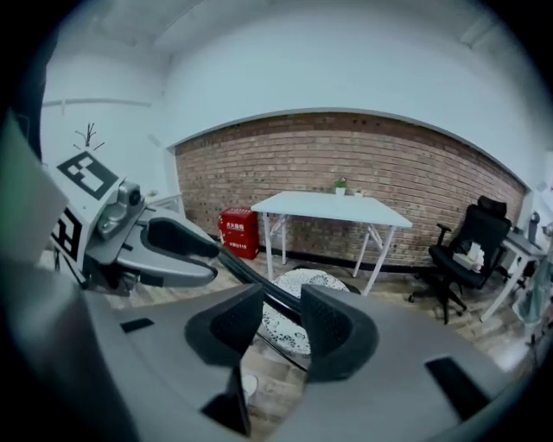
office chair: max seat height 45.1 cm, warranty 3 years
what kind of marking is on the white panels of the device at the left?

they have black and white square marker patterns on them.

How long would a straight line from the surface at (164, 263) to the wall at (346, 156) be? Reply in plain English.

Best guess: 120.1 centimeters.

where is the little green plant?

on top of the white table

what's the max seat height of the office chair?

the office chair's max seat height is 45.1 cm.

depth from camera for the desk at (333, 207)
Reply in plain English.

The camera is 69.1 centimeters from the desk at (333, 207).

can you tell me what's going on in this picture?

it's a fisheye view of a room with gripper jaws in front, another gripper-like device at the left, a white table against a brick wall and a black office chair on the right.

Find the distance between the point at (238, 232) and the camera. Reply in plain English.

The camera is 131.4 centimeters from the point at (238, 232).

